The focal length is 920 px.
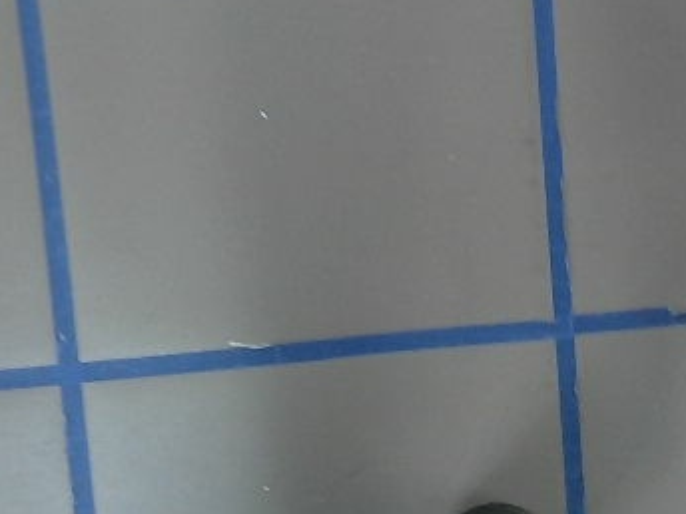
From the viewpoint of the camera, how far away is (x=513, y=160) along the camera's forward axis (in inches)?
17.90

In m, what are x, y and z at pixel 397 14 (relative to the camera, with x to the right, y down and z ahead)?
(0.027, -0.116, 0.452)

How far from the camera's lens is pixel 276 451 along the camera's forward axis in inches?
17.64

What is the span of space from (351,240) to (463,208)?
5.7cm

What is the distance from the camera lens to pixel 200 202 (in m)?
0.448

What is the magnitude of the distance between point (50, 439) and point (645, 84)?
13.29 inches

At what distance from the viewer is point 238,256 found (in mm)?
448

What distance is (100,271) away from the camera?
44.5 cm

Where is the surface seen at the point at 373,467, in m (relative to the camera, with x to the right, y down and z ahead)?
(0.015, 0.104, 0.450)

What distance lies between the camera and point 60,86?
0.445 m

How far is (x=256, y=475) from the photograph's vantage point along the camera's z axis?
448mm

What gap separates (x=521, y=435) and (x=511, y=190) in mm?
122

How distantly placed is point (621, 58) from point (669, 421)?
184mm

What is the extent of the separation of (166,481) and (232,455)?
3.4 cm

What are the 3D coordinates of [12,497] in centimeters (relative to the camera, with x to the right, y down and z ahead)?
(-15.8, 11.5, 44.2)

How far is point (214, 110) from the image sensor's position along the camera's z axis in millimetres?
448

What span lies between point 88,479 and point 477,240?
221 mm

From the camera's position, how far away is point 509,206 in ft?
1.491
